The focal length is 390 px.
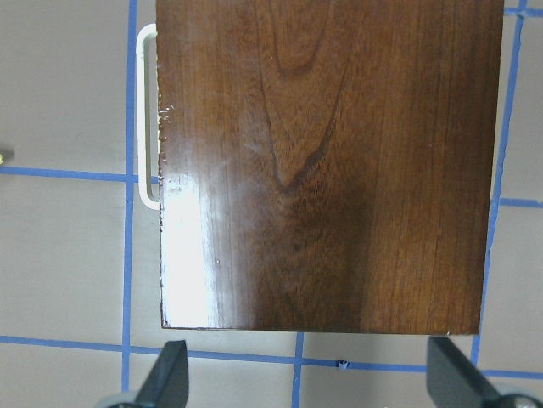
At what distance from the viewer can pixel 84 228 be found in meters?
0.53

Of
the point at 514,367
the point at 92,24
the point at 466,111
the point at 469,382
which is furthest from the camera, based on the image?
the point at 514,367

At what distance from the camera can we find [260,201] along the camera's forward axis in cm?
30.6

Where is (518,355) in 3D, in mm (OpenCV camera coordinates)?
(336, 206, 538)

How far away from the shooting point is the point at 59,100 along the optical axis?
514mm

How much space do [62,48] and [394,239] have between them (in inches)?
18.77

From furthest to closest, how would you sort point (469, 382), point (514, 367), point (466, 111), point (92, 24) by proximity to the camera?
point (514, 367)
point (92, 24)
point (466, 111)
point (469, 382)

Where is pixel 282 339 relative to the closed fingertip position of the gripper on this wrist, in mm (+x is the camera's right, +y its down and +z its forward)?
(0, 127, 383)

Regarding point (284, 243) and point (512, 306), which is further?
point (512, 306)

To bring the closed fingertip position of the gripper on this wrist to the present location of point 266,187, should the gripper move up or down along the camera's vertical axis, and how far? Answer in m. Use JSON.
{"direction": "up", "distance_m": 0.072}

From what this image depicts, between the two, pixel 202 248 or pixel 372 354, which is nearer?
pixel 202 248

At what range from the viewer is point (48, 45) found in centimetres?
50.7

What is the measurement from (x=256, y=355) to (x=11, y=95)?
1.568 ft

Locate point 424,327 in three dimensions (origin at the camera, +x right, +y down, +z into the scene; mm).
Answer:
(120, 97, 312)

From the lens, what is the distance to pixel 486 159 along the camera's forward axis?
0.30 m

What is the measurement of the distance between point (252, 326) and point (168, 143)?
0.16 m

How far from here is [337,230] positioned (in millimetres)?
305

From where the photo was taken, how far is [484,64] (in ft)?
0.96

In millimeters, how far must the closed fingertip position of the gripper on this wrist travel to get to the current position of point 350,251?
156

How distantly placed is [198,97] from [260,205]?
0.311 ft

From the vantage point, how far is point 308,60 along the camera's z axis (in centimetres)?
29.5

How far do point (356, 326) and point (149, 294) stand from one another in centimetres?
32.7

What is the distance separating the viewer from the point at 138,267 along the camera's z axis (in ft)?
1.76

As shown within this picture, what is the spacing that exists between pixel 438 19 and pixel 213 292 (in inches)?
10.54

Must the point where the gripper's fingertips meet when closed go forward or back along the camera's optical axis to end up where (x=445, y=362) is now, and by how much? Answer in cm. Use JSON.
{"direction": "back", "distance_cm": 3.1}

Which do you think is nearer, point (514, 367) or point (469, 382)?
point (469, 382)

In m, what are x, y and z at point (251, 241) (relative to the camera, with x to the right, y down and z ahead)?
(-0.017, 0.028, 0.307)
